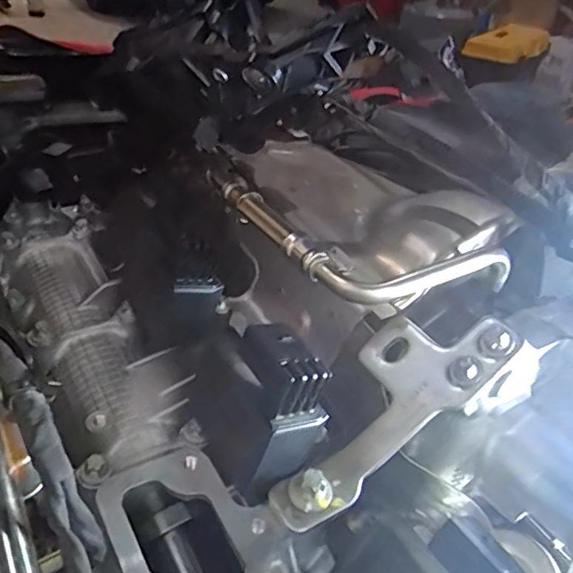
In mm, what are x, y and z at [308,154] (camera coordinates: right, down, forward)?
(14, -86, 367)

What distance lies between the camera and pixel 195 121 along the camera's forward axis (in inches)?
13.50

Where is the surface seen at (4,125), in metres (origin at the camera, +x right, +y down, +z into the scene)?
(-0.193, -0.110, 0.384)

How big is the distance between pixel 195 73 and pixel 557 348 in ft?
0.733

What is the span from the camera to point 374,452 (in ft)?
0.744

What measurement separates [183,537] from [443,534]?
111mm

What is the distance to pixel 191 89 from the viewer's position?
303 millimetres

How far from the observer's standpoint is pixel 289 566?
21.2 centimetres

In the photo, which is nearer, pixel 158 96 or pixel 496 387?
pixel 496 387

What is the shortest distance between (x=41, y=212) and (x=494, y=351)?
0.996 feet

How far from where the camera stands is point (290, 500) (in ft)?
0.698

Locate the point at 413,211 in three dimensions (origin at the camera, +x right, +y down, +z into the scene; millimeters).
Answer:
(74, -44, 326)

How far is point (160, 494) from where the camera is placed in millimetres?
251

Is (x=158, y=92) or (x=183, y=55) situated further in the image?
(x=158, y=92)

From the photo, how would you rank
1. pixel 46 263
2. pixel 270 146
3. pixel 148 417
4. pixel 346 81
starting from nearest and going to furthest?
pixel 148 417, pixel 346 81, pixel 46 263, pixel 270 146

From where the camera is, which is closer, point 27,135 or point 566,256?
point 566,256

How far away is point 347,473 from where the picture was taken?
223 mm

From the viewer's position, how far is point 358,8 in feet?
0.867

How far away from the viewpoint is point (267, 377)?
208mm

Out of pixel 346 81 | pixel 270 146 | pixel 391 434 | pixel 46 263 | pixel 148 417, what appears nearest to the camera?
pixel 391 434

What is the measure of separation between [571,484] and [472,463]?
5.5cm

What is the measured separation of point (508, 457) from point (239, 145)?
264mm

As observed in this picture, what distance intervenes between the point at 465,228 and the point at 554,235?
0.047 metres
